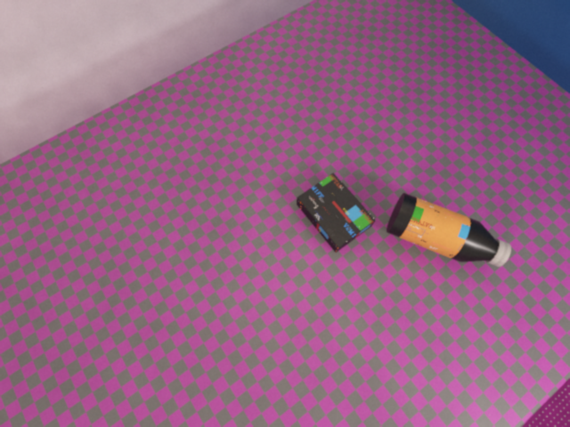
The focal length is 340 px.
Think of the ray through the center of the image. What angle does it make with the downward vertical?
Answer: 21 deg
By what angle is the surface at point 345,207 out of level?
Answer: 0 deg
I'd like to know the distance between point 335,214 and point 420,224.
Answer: 9.9 centimeters
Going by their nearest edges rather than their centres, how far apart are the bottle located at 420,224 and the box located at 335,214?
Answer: 1.8 centimeters
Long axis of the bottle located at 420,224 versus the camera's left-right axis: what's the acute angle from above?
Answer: 24 deg
